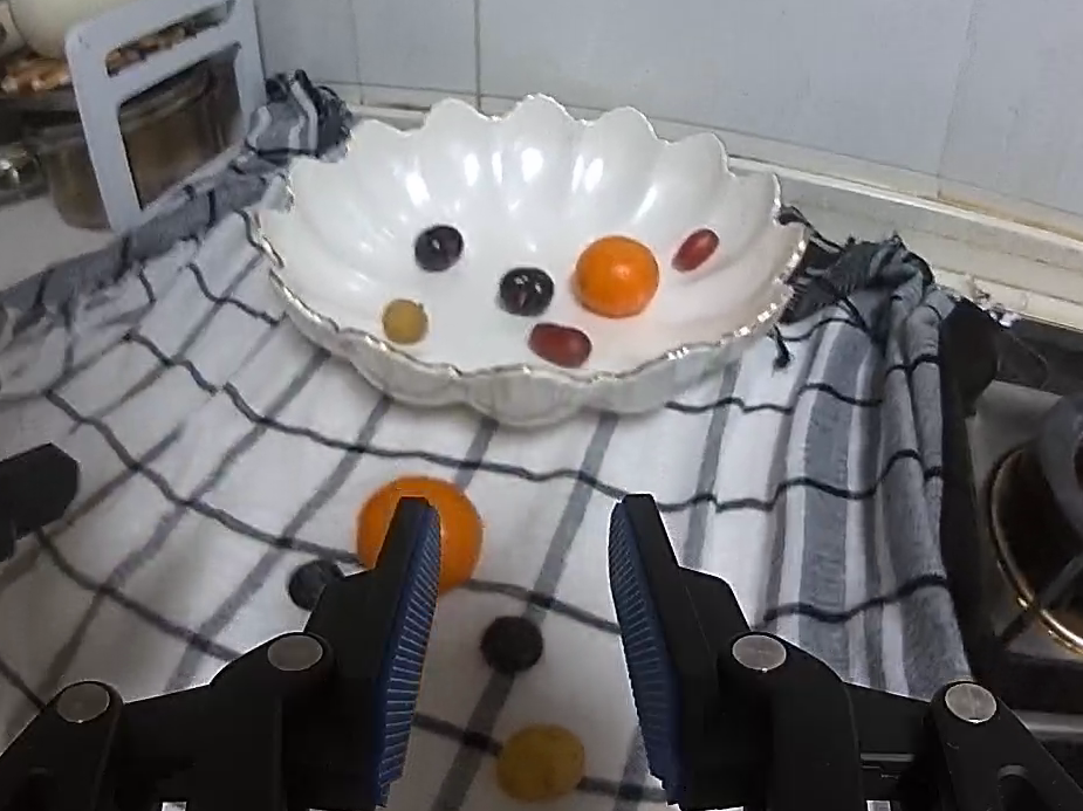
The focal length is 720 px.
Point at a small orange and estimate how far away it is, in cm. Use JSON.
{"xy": [615, 280], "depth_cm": 36.9}
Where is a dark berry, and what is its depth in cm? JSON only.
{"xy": [523, 284], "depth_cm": 37.3}
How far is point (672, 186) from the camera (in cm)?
44.7
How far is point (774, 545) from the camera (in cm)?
26.4
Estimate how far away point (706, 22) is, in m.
0.43
